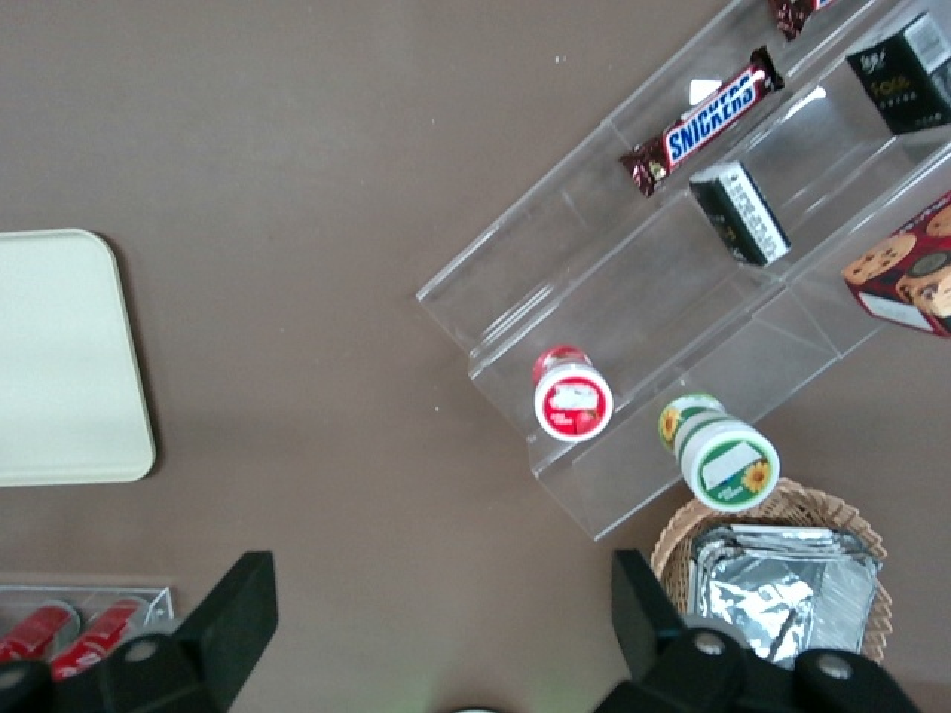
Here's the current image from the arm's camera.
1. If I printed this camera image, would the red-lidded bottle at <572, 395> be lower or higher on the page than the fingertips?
higher
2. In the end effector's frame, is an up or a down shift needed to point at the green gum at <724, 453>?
down
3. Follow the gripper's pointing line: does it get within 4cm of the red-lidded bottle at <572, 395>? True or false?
false
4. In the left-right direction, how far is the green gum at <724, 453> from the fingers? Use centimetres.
right by 15.4cm
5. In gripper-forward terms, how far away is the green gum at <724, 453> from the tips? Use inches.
7.4in
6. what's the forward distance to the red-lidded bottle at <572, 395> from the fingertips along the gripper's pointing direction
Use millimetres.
247mm
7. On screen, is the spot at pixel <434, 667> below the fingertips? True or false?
true
